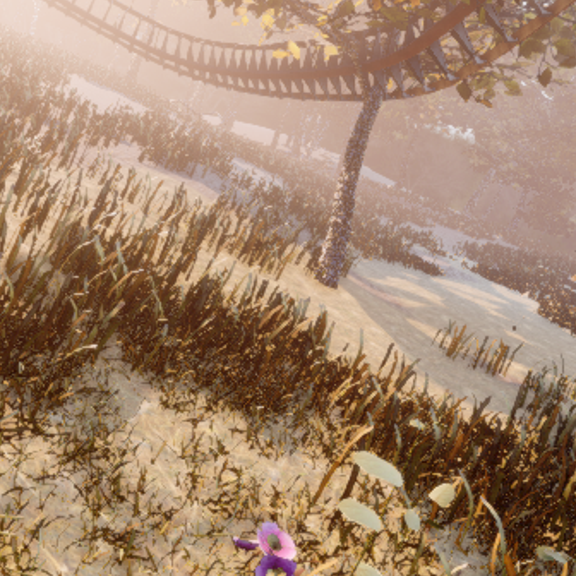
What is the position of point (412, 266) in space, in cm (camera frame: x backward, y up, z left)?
(-3072, 140, -639)

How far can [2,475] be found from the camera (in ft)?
17.2

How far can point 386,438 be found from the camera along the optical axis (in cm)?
945

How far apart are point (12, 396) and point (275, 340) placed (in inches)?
231

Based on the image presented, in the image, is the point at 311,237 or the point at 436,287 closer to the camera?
the point at 311,237

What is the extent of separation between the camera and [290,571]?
5.49 metres

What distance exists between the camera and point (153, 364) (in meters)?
8.37

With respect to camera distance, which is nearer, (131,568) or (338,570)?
(131,568)

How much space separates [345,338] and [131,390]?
7495 mm

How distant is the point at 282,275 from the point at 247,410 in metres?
8.29

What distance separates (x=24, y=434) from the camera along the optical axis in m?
5.82

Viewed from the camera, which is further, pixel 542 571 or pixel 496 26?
pixel 496 26

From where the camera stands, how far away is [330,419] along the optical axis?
9.97 m

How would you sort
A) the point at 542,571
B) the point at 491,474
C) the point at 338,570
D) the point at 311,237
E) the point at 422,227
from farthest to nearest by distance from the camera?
1. the point at 422,227
2. the point at 311,237
3. the point at 491,474
4. the point at 542,571
5. the point at 338,570

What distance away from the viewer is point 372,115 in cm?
1729

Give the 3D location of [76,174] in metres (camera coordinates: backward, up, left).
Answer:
(-14.91, 3.33, 6.17)

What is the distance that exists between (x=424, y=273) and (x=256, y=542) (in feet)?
82.7

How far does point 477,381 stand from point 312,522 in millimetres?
9684

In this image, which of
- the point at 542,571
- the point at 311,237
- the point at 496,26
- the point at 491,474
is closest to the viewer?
the point at 542,571

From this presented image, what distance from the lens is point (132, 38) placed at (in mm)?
27440

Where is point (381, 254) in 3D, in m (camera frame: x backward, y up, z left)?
(-30.95, 2.05, -4.86)

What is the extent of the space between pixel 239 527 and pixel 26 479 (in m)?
2.50

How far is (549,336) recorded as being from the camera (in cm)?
2401
